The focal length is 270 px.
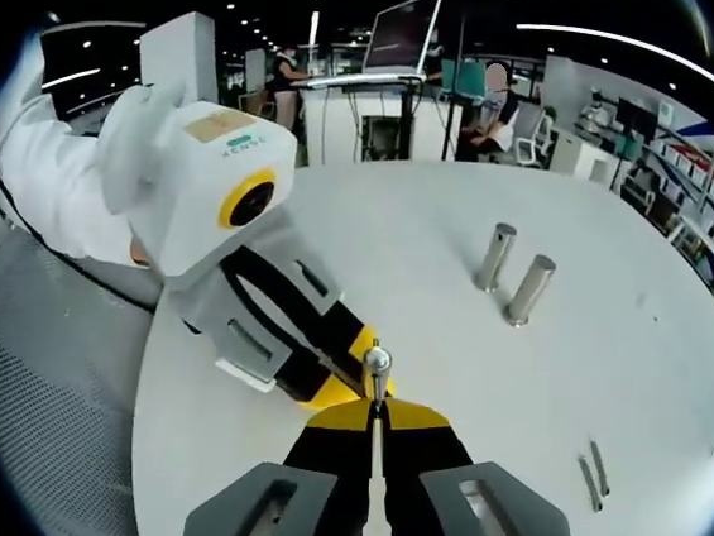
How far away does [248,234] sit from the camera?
5.00 inches

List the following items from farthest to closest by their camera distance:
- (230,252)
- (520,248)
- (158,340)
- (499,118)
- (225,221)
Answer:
(499,118) > (520,248) > (158,340) > (230,252) > (225,221)

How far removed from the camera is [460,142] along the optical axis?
77.49 inches

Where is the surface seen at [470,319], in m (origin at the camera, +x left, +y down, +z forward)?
(-0.095, 0.042, 0.209)

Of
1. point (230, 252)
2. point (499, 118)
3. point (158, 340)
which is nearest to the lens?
point (230, 252)

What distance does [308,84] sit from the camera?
436mm

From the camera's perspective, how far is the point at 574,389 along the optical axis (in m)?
0.147

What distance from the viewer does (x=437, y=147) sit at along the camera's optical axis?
1.865 meters

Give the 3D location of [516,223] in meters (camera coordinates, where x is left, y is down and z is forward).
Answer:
(-0.230, -0.068, 0.338)

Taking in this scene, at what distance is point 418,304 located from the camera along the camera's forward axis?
0.729 ft

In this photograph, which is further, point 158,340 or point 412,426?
point 158,340

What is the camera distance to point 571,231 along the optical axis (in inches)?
13.19

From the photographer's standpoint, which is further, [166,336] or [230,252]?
[166,336]

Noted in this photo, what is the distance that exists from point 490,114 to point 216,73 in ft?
13.426

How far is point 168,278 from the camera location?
0.289ft

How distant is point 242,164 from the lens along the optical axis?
77 mm

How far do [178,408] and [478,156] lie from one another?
2.426 metres

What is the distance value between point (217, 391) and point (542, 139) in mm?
3673

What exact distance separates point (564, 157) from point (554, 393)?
11.307ft

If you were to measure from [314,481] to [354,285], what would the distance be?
19.4 cm

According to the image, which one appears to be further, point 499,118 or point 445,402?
point 499,118

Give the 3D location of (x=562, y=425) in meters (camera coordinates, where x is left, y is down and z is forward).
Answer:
(-0.151, 0.113, 0.127)

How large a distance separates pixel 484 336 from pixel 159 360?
0.885 ft
